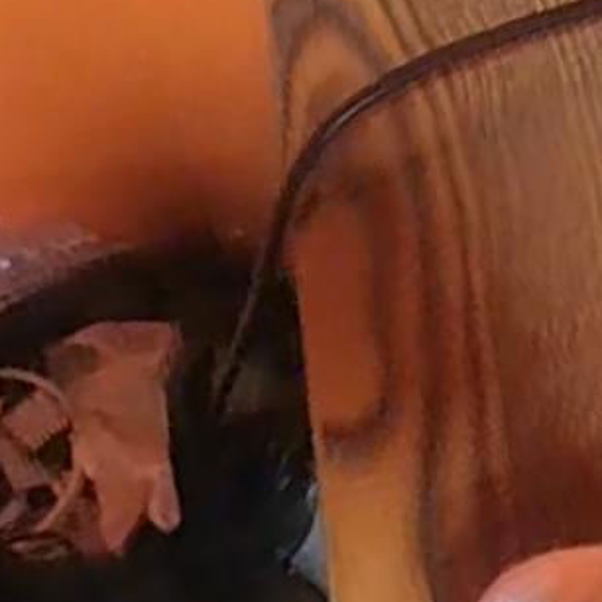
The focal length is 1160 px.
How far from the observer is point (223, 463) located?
2.239 ft

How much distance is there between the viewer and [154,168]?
102.3 centimetres

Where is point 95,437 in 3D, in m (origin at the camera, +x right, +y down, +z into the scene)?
(-0.125, 0.083, 0.746)

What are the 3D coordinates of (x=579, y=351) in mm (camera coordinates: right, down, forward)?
(64, 12, 263)

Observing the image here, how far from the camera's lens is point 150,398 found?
2.347ft

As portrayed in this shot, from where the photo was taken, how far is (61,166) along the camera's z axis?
1.03m

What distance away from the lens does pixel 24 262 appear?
0.86m

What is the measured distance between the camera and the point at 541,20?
11.27 inches

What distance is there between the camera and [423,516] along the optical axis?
25.4cm

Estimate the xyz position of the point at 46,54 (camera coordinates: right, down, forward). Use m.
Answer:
(-0.194, -0.190, 0.900)

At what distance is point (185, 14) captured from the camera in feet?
2.81

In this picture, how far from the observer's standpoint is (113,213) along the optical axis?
107.8 centimetres

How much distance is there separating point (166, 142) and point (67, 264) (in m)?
0.17

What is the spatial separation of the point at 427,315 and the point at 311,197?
0.127ft
